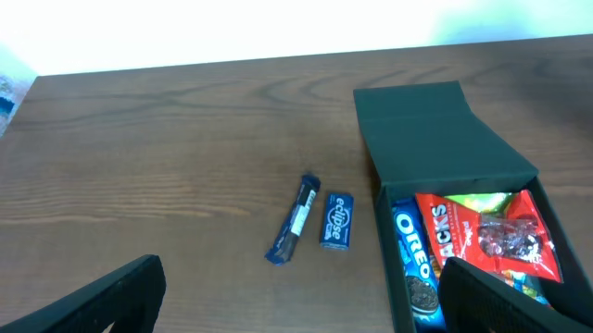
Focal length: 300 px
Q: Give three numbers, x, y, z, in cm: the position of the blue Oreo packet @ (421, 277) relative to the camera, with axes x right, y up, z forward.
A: (15.0, -13.6, 36.5)
